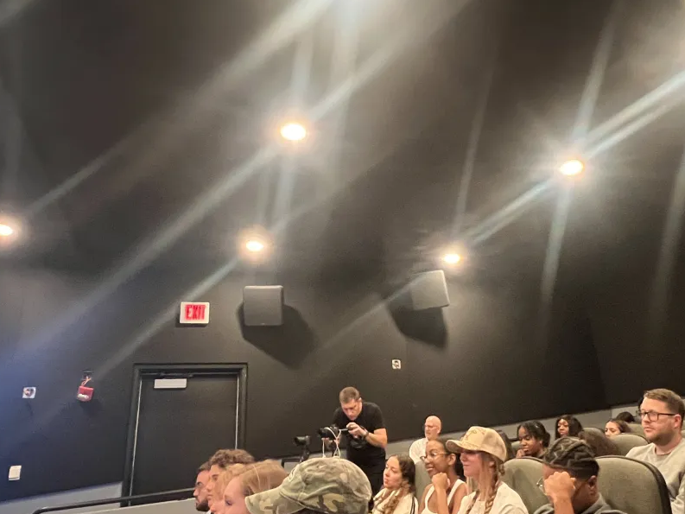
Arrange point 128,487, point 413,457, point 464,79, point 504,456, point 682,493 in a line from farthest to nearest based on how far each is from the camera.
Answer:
point 128,487 → point 413,457 → point 464,79 → point 504,456 → point 682,493

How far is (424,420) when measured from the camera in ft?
21.7

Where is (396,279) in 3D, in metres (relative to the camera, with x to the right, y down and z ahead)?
(0.73, 0.28, 6.96)

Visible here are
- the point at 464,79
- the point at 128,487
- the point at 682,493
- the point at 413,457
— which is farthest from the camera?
the point at 128,487

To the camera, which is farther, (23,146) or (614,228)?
(614,228)

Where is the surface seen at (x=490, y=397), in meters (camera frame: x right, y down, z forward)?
(1.90, 1.78, 6.86)

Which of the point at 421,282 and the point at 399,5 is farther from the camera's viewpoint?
the point at 421,282

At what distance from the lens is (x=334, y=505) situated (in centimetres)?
145

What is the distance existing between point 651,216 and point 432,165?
294 cm

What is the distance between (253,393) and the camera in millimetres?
6286

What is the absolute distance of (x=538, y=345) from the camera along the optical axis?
7.21 meters

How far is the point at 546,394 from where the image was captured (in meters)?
7.05

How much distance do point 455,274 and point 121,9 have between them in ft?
17.1

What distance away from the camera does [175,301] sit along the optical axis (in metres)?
6.34

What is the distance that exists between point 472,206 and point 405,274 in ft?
6.55

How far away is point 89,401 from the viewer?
227 inches

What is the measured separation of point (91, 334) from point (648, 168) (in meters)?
5.71

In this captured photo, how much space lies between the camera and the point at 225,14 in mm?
2681

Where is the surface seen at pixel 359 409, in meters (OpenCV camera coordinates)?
(0.18, 1.39, 5.04)

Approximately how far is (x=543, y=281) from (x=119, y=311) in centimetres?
528

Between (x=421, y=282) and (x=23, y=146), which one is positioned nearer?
(x=23, y=146)

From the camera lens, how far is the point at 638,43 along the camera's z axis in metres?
2.96

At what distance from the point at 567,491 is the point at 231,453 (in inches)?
81.1
